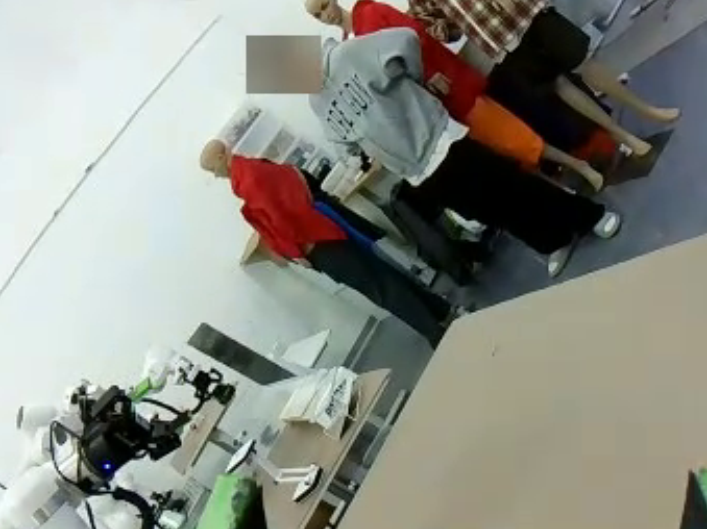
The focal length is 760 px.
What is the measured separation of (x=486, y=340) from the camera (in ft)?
3.786

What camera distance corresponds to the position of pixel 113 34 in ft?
13.728

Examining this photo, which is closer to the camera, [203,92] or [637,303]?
[637,303]

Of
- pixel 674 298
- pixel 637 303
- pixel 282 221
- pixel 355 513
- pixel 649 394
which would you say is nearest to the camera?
pixel 649 394

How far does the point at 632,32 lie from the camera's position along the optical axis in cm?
454.2

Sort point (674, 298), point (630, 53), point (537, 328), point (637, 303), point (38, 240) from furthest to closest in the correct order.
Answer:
point (630, 53) → point (38, 240) → point (537, 328) → point (637, 303) → point (674, 298)

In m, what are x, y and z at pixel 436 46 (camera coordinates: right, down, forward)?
(0.336, -0.913, 3.059)

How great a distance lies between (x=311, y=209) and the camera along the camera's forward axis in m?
3.587

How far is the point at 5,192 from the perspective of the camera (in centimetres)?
392.6

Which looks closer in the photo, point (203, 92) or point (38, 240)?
point (38, 240)

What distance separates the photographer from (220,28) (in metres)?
4.426

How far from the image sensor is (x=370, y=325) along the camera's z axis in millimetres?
5846

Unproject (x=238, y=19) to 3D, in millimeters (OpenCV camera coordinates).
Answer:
(-730, -1497, 4460)

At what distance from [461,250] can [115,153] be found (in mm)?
2058

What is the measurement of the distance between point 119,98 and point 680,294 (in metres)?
3.974

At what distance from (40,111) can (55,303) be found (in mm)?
1081

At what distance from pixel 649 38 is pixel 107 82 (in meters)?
3.234

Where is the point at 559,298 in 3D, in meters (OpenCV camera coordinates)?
(0.281, 0.047, 1.005)

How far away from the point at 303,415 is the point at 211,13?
2.862m

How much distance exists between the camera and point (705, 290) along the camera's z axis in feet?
2.289

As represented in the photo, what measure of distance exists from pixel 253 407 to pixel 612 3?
11.737 ft

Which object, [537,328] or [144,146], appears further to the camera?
[144,146]

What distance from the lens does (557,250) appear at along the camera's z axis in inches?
133.72
